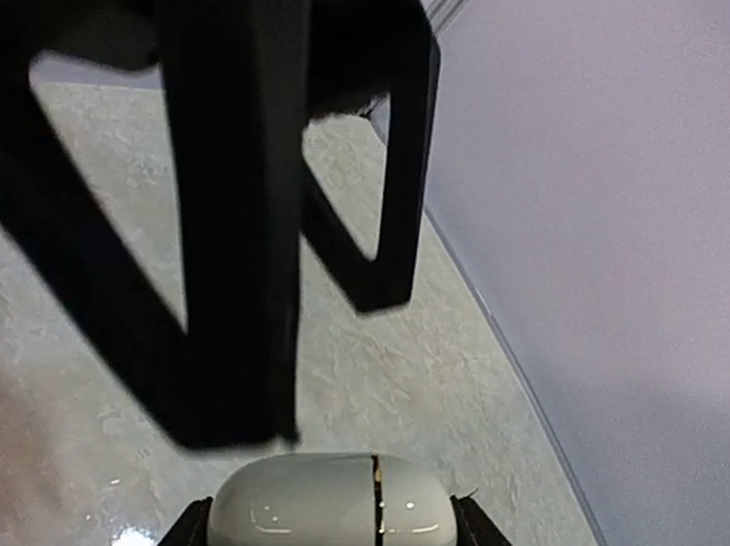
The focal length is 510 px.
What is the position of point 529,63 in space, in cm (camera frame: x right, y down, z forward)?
(23.2, -28.8, 63.9)

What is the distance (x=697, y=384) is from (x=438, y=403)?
12.64 inches

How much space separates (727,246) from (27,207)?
0.627 meters

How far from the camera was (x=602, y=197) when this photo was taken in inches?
23.21

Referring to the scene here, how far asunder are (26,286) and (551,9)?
2.286 ft

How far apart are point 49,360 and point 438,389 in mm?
397

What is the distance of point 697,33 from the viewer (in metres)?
0.470

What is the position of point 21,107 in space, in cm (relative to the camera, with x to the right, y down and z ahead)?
(-4.7, -2.3, 5.7)

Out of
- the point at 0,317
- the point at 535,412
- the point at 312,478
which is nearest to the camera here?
the point at 312,478

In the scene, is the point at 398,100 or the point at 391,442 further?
the point at 391,442

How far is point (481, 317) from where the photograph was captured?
2.231 feet

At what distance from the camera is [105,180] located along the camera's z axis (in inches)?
17.51

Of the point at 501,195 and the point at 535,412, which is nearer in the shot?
the point at 535,412

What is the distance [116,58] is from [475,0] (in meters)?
0.731

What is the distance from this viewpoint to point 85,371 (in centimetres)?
33.9

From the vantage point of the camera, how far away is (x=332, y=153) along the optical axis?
697 mm

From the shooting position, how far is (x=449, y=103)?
74.2cm

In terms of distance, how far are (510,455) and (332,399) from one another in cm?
24.7

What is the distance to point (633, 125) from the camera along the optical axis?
0.550 m

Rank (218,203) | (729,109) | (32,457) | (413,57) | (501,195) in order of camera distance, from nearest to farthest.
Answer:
(218,203) < (413,57) < (32,457) < (729,109) < (501,195)

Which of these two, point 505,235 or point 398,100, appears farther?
point 505,235

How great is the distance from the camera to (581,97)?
59.2 centimetres

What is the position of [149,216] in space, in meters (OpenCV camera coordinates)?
(-0.205, -0.054, 0.454)
